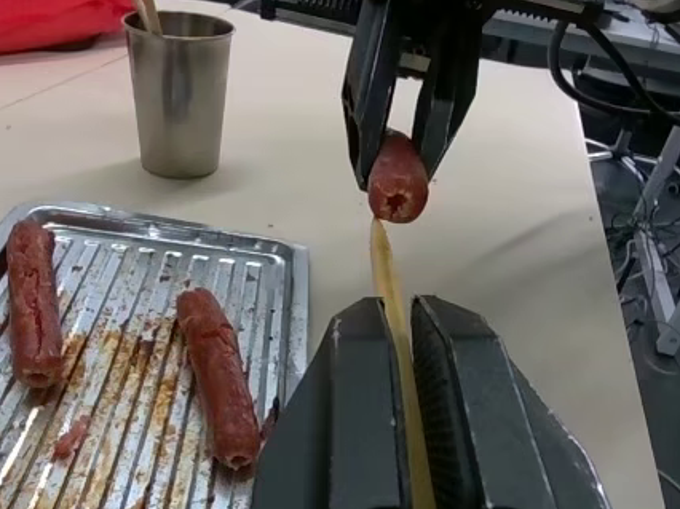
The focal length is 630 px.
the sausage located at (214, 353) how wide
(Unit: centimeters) 1.6
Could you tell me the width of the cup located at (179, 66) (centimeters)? 5.2
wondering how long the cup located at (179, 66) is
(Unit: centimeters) 10.4
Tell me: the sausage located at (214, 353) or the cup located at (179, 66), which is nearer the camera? sausage
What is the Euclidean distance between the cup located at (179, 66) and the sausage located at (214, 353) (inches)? 7.9
